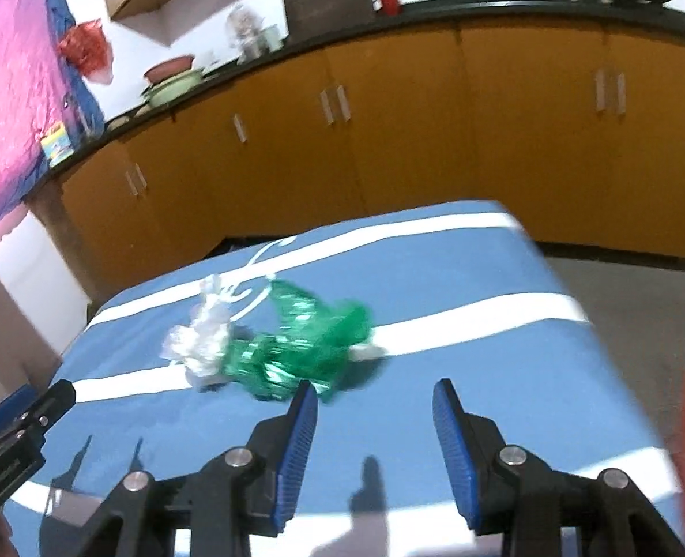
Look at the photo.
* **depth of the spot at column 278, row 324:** 28.5 cm.
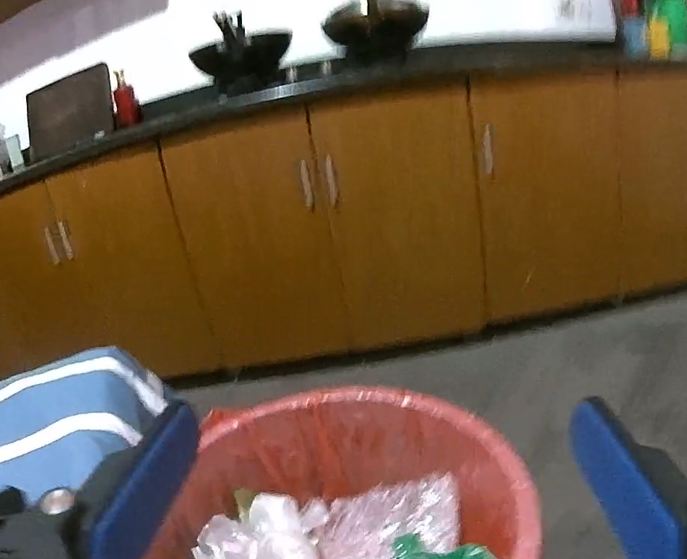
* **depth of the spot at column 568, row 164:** 103.2 cm.
